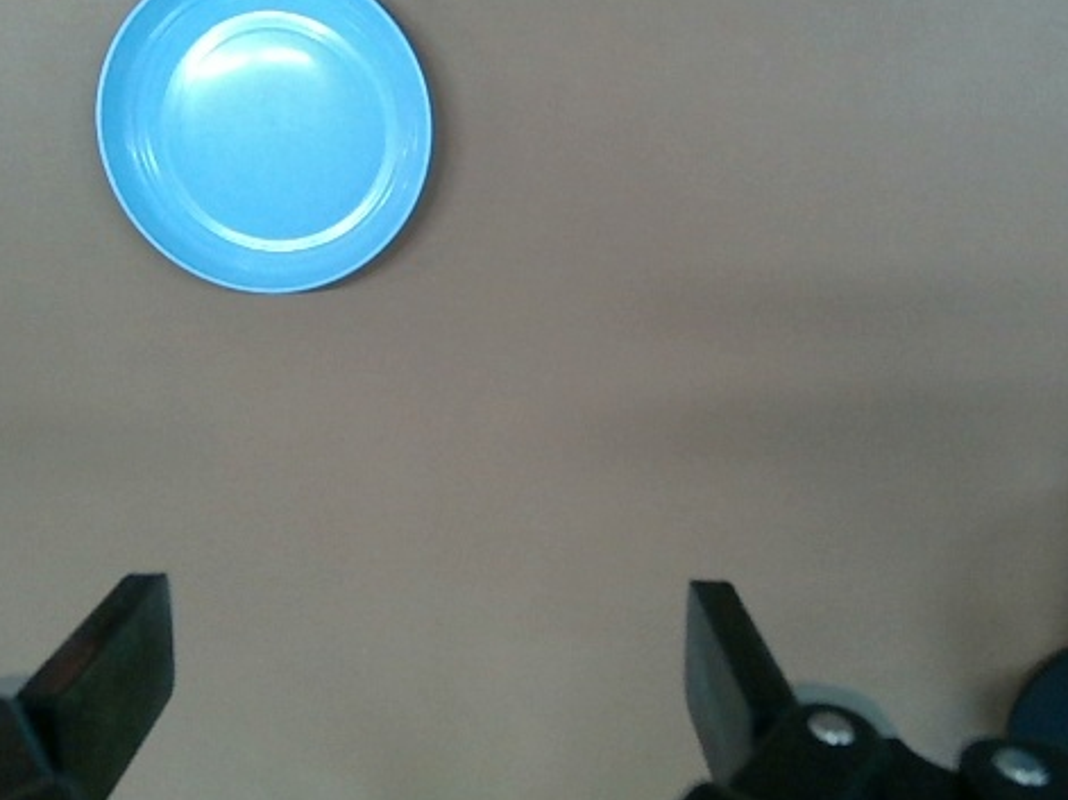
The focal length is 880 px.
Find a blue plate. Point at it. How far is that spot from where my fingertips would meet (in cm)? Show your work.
Where the fingertips would meet: pixel (437, 601), depth: about 16.4 cm
Blue plate: pixel (266, 130), depth: about 53.5 cm
Ahead = object depth - fingertip depth = 53.5 - 16.4 = 37.1 cm
Right of the fingertips: about -12.9 cm
Down from the fingertips: about -15.3 cm
Total distance = sqrt(ahead^2 + right^2 + down^2) = sqrt(37.1^2 + (-12.9)^2 + (-15.3)^2) = 42.2 cm
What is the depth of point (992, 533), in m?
0.588
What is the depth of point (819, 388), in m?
0.569
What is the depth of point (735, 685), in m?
0.117
